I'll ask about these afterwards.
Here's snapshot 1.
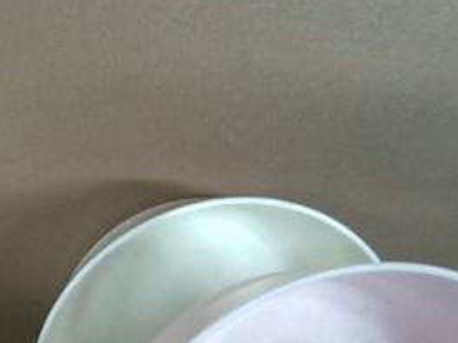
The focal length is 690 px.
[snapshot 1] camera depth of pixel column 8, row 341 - 0.219 meters
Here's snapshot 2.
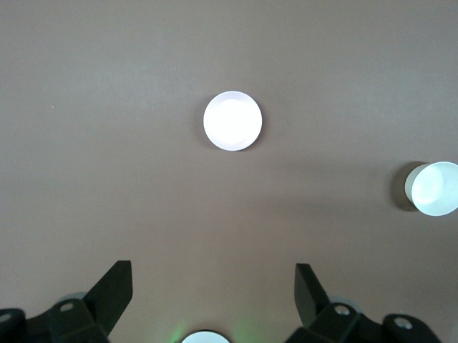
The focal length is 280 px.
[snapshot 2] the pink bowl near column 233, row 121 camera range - 0.605 meters
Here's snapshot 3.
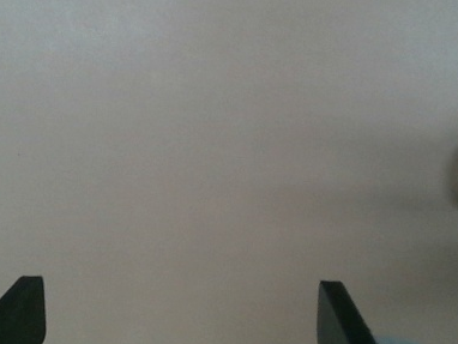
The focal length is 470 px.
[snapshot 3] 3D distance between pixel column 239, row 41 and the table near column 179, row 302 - 0.380 meters
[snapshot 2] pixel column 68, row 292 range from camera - 0.675 meters
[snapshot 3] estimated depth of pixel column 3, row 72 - 0.622 meters
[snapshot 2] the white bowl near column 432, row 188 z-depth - 0.603 meters
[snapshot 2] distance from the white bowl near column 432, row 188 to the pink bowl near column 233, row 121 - 0.461 meters
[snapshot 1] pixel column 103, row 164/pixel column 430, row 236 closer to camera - pixel column 103, row 164
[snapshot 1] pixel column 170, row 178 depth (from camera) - 0.226 meters
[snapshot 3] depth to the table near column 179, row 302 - 0.685 meters
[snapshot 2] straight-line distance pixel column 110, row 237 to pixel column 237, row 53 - 0.506 meters
